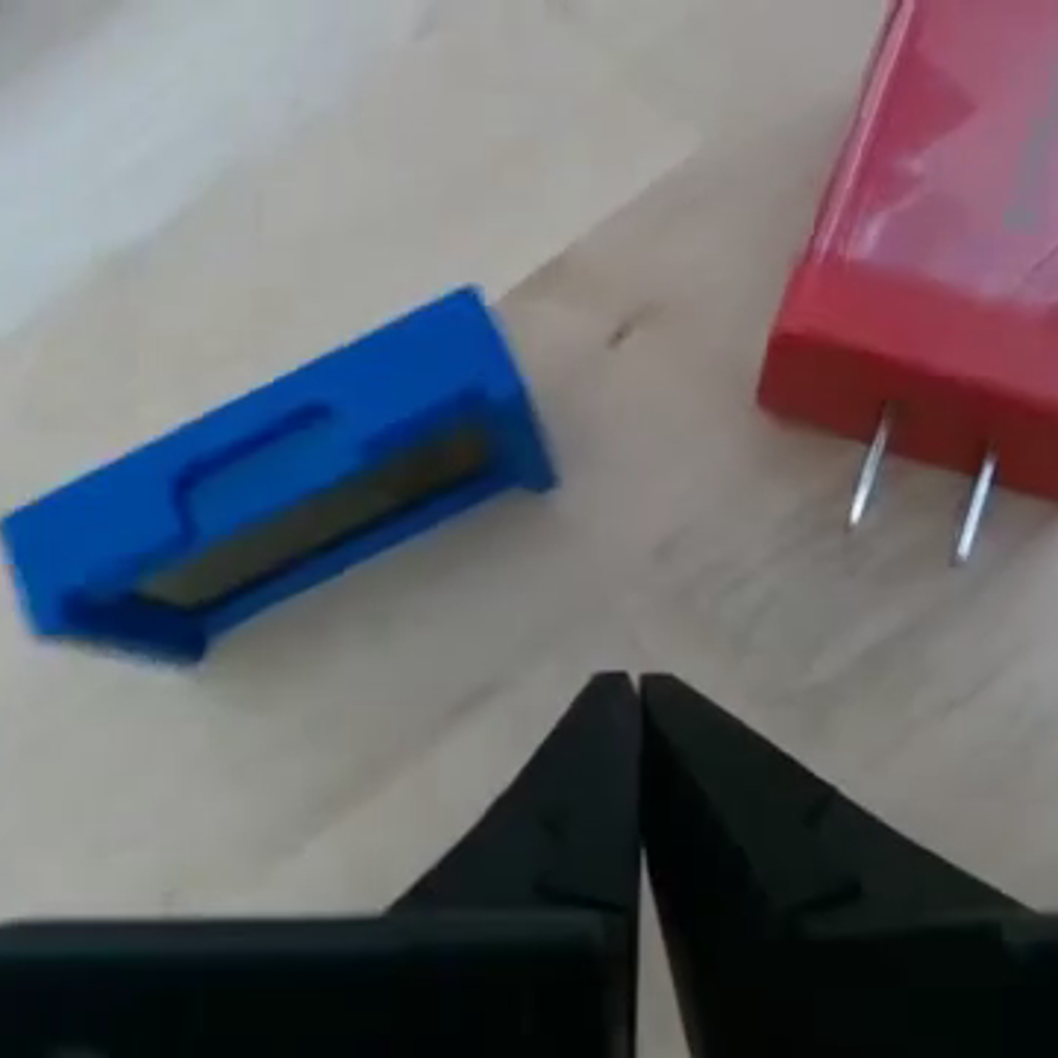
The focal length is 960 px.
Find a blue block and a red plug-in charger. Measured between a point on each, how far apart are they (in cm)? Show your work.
Blue block: pixel (283, 483), depth ≈ 10.4 cm
Red plug-in charger: pixel (1027, 218), depth ≈ 10.6 cm
Gap in the image plane ≈ 8.8 cm
Depth gap = 10.6 - 10.4 = 0.2 cm
Distance = √(gap in the image plane² + depth gap²) = √(8.8² + 0.2²) = 8.8 cm
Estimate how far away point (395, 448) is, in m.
0.105
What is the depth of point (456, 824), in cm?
12.5
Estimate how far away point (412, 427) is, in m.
0.104
